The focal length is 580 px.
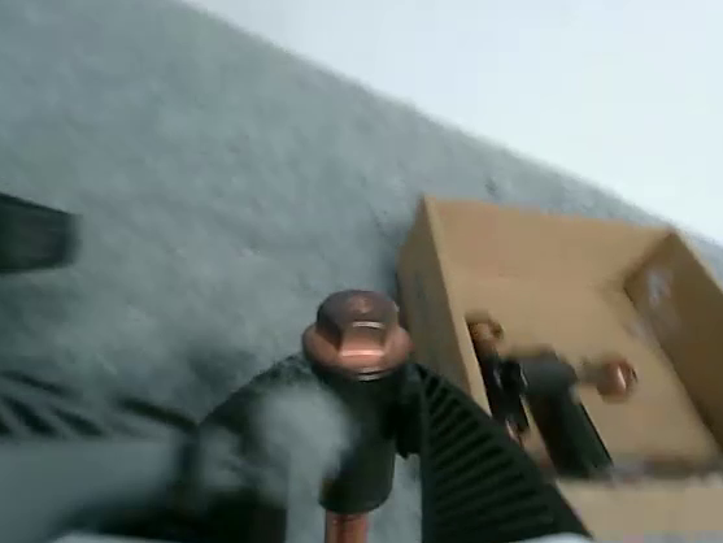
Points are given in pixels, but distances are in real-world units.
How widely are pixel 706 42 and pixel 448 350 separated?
0.983ft

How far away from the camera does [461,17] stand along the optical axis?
43.1 cm

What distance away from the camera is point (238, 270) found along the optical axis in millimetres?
293

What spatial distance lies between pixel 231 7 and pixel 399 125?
0.636 ft

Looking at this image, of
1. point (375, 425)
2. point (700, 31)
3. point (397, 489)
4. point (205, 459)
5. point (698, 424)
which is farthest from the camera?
point (700, 31)

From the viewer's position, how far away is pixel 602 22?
390mm

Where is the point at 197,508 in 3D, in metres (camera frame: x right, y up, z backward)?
(-0.023, -0.033, -0.084)

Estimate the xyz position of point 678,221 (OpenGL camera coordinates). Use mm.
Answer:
(239, 38, -433)

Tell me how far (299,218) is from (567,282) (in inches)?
6.40

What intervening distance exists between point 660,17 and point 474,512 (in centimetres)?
39.6

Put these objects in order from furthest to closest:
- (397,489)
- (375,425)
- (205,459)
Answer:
(397,489)
(375,425)
(205,459)

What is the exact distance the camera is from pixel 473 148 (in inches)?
17.85

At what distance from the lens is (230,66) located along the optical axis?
46.8 cm

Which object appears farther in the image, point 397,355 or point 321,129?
point 321,129

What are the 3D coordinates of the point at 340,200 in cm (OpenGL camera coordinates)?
(-1.3, 4.4, -36.1)

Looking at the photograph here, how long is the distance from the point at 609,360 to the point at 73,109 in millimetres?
341

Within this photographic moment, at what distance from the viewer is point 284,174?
36.8cm

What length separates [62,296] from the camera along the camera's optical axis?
0.844 ft

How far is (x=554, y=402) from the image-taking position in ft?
0.823

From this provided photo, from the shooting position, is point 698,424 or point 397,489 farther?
point 698,424

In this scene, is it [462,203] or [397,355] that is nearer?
[397,355]

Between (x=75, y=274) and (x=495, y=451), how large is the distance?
229 mm

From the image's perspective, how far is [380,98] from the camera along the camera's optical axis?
1.599ft
